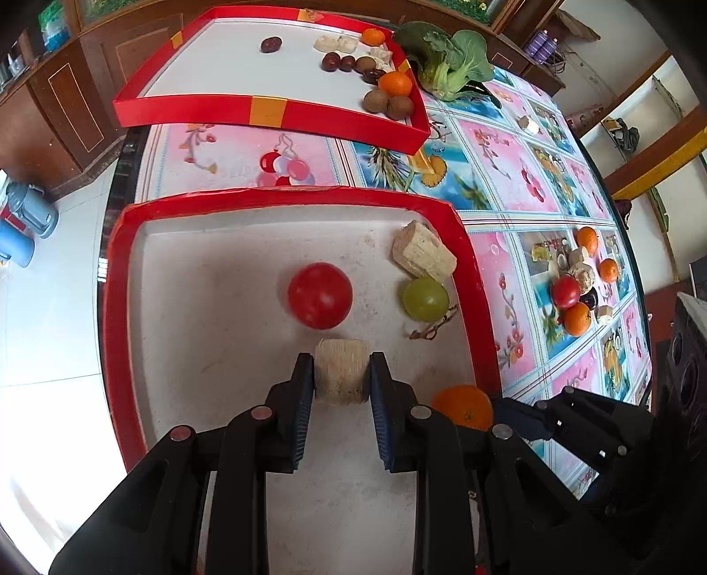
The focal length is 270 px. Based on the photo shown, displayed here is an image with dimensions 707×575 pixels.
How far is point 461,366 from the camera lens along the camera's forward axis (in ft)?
0.541

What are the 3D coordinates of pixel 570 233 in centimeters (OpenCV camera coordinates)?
(30.1, -7.4, 25.4)

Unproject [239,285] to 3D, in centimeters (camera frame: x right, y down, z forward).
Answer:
(-5.4, -0.2, 14.1)

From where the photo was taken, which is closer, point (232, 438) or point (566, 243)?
point (232, 438)

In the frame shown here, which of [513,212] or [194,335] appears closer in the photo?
[194,335]

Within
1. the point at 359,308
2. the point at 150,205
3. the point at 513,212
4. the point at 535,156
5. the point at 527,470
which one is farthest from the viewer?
the point at 535,156

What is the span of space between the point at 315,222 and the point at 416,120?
145 mm

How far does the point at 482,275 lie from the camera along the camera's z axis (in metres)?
0.195

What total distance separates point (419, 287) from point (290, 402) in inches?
3.81

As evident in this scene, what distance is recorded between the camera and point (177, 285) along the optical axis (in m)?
0.131

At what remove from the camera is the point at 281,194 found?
0.135 m

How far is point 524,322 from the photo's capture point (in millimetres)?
196

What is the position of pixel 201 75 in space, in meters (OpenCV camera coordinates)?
(-0.135, -0.208, 0.176)

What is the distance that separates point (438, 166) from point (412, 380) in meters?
0.181

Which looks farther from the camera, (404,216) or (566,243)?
(566,243)

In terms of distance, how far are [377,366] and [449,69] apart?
0.319m

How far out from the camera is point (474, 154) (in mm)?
238

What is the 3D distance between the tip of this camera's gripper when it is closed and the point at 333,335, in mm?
20

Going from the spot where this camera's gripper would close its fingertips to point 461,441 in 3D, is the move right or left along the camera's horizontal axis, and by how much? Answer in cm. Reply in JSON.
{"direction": "right", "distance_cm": 3.7}

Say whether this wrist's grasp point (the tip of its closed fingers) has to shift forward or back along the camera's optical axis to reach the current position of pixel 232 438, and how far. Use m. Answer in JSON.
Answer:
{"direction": "back", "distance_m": 0.065}

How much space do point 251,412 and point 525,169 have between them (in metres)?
0.373

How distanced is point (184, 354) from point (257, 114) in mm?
169

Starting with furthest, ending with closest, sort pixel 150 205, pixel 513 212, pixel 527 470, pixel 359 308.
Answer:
pixel 513 212 → pixel 359 308 → pixel 150 205 → pixel 527 470

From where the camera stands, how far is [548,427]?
3.87 inches

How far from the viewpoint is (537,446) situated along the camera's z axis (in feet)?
0.551

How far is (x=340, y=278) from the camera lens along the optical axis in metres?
0.130

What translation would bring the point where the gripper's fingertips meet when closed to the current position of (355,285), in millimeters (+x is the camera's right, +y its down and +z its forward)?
(9, -38, 29)
